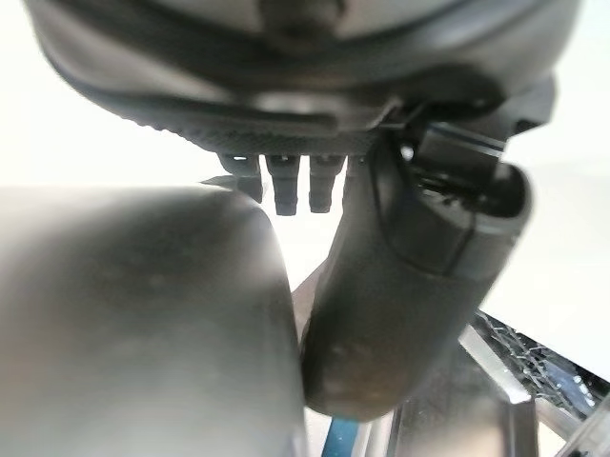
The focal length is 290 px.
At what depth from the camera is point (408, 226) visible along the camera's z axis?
2.05 inches

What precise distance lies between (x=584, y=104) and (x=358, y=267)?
20.2 cm

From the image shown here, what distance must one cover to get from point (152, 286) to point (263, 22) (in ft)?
0.19

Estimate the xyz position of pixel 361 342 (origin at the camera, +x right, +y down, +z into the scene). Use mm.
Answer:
(11, 24, 69)

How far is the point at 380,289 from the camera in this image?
0.06 m

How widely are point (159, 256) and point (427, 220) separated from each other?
65 mm

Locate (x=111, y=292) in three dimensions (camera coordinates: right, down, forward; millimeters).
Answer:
(-46, 11, 66)

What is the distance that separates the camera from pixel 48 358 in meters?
0.06

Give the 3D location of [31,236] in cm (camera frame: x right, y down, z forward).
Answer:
(-7.3, -0.2, 7.5)

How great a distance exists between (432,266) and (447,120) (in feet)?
0.09

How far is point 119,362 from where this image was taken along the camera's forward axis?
57mm

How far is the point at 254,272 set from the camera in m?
0.08

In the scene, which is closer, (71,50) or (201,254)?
(71,50)

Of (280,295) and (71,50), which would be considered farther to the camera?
(280,295)

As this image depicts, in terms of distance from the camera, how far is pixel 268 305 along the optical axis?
0.07 meters

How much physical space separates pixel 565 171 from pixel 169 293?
0.798 ft

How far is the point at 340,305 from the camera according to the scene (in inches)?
2.66

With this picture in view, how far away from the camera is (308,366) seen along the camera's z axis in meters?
0.09

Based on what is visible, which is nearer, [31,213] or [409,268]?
[409,268]

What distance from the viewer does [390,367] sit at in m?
0.07

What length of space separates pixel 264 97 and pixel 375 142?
0.95 inches
